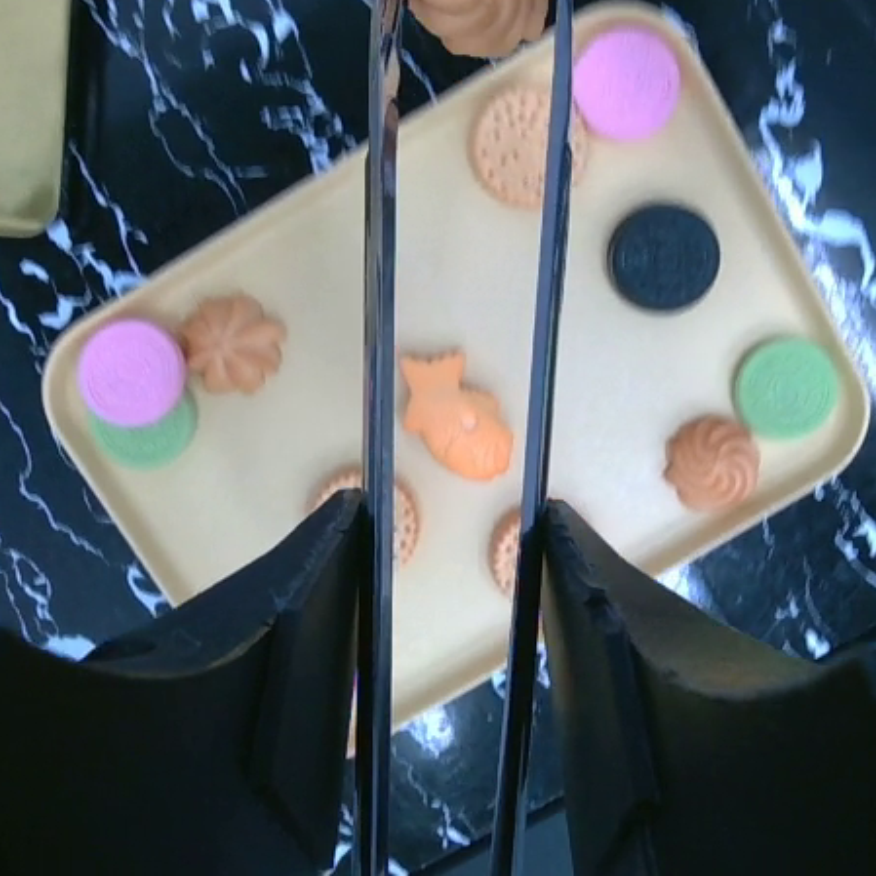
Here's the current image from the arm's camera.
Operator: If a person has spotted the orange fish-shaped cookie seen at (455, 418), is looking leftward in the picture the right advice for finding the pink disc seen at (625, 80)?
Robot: no
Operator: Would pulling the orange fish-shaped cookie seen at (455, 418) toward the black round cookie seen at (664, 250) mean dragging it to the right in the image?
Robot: yes
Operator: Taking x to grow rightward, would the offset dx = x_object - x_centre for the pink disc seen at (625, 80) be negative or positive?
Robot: positive
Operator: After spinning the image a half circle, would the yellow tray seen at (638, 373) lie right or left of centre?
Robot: left
